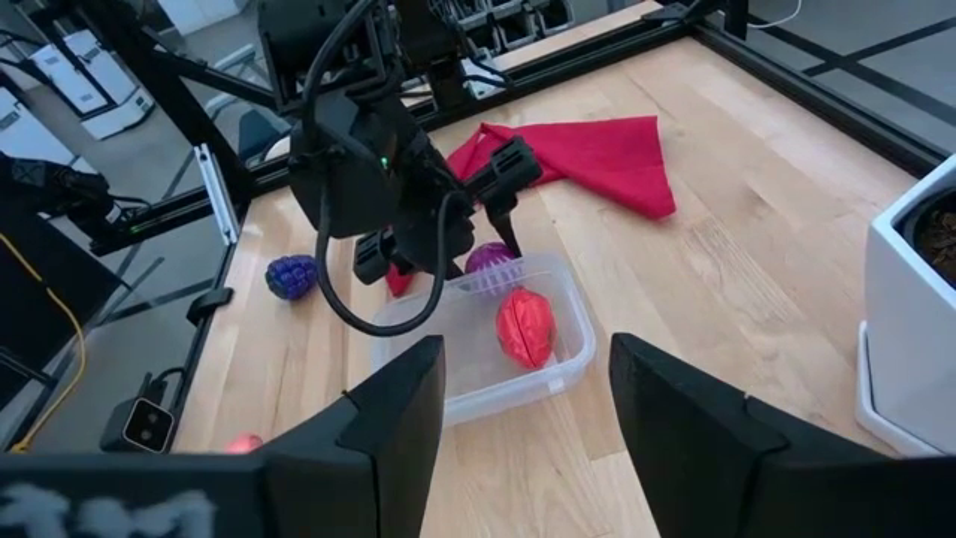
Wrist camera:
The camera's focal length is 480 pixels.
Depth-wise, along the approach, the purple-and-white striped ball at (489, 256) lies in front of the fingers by 13 in.
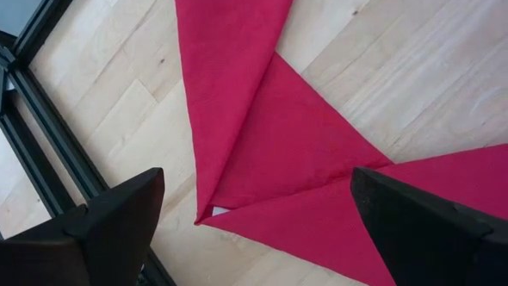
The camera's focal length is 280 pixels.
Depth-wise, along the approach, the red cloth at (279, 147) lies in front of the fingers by 5 in.
